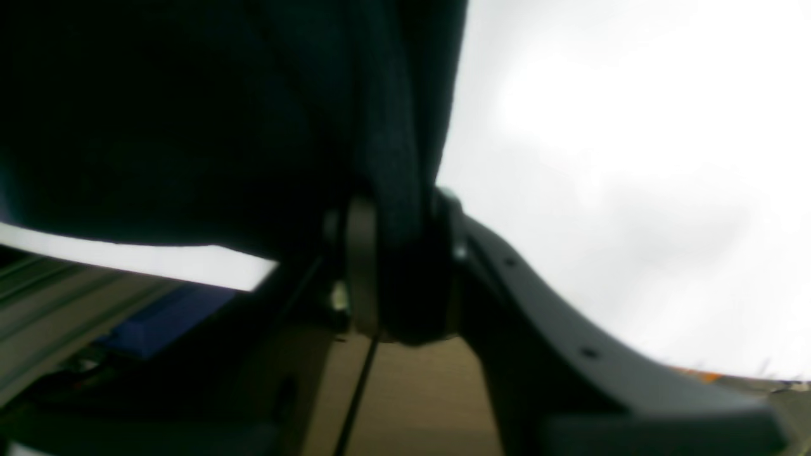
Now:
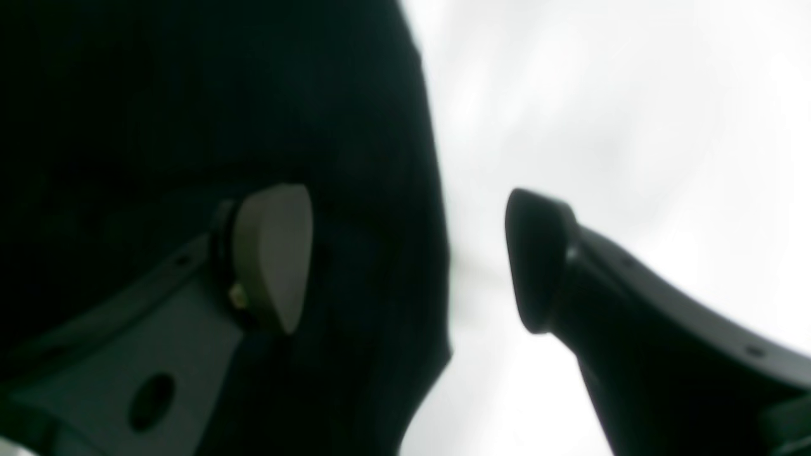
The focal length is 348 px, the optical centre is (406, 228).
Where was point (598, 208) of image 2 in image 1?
out of view
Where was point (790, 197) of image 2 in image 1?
out of view
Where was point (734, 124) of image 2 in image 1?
out of view
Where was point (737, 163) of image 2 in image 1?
out of view
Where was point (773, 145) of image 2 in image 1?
out of view
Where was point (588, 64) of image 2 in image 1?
out of view
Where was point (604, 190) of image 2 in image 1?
out of view
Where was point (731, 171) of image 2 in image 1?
out of view
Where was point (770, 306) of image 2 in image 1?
out of view
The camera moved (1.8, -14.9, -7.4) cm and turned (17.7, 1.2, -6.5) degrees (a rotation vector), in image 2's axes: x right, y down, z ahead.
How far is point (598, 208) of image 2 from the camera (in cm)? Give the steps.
Match in image 1: out of view, so can't triangulate
Depth by eye ≈ 18.3 cm
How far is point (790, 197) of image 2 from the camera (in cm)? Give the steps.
Match in image 1: out of view, so can't triangulate
Depth by eye ≈ 17.7 cm
